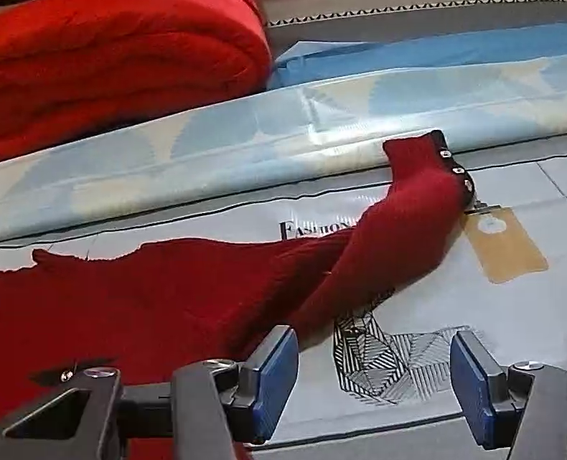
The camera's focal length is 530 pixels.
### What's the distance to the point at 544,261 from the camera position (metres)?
The point at 544,261 sits about 0.439 m away.

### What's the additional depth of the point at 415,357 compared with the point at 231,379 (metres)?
by 0.285 m

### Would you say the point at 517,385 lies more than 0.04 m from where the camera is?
Yes.

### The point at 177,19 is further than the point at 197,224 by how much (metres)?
Roughly 0.162 m farther from the camera.

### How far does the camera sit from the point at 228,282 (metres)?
It's 0.473 m away.

